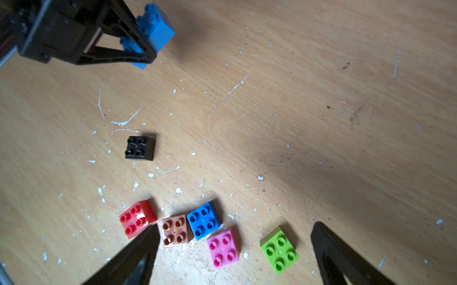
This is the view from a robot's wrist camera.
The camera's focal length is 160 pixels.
If the pink brick at (224, 246) were pushed toward the right edge of the photo, would it get horizontally farther from the red brick at (137, 218)?
(1) no
(2) yes
(2) yes
Pick true or false: the pink brick at (224, 246) is to the right of the red brick at (137, 218).
(1) false
(2) true
(2) true
